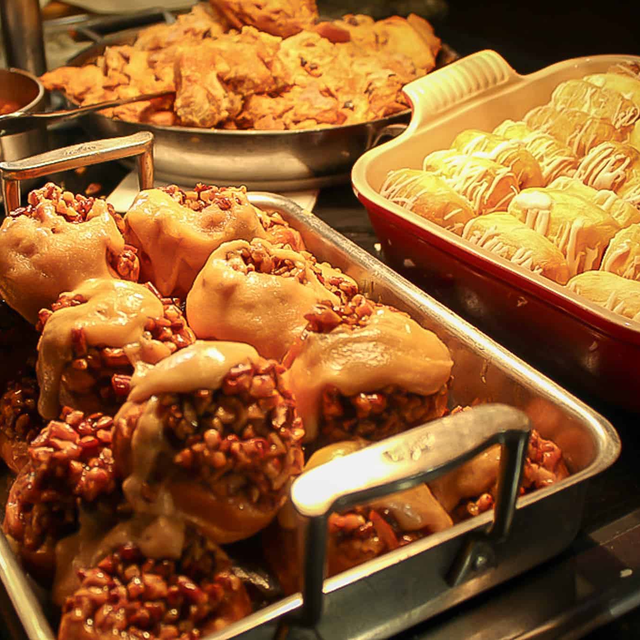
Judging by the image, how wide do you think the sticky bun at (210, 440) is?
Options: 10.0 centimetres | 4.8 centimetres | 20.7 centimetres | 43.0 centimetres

10.0 centimetres

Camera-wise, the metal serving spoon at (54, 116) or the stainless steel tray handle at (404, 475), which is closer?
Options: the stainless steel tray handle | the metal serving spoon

the stainless steel tray handle

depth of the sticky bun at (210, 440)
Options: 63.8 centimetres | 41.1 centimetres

63.8 centimetres

